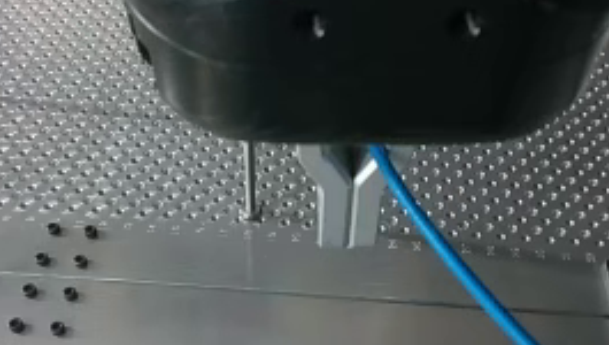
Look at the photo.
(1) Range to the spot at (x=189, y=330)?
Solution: 51.1 cm.
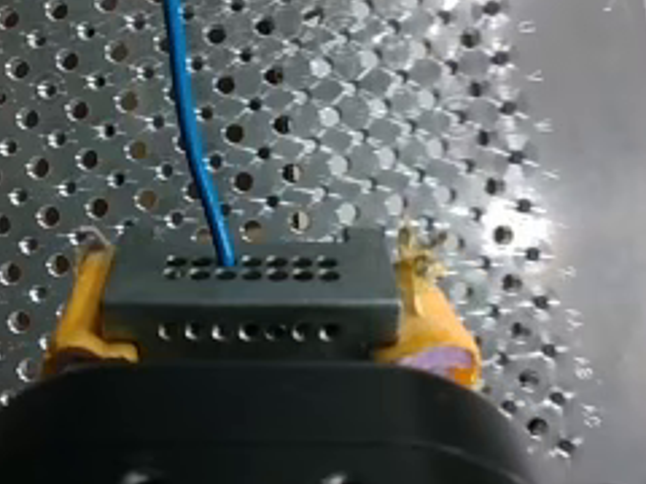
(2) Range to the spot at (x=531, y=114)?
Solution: 33.3 cm.
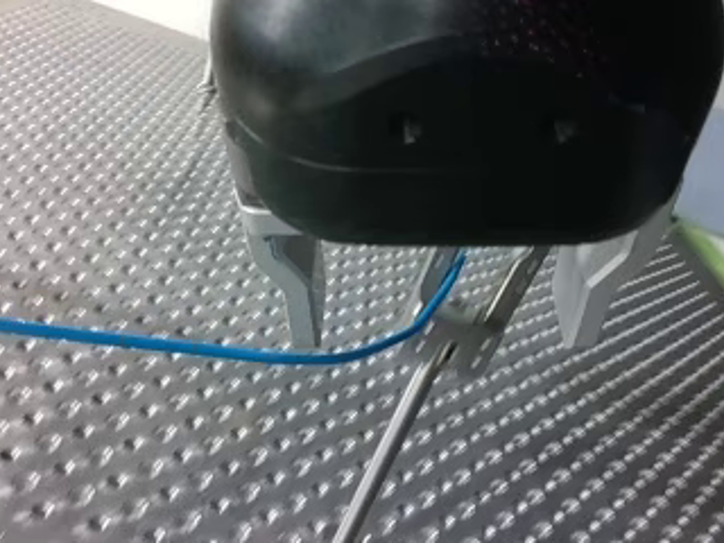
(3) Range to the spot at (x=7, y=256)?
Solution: 35.9 cm.
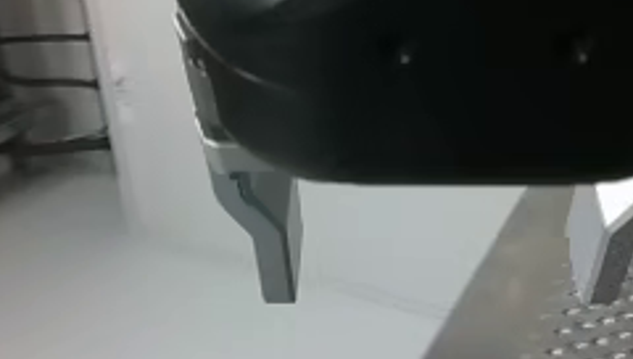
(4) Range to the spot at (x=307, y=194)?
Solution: 158.1 cm.
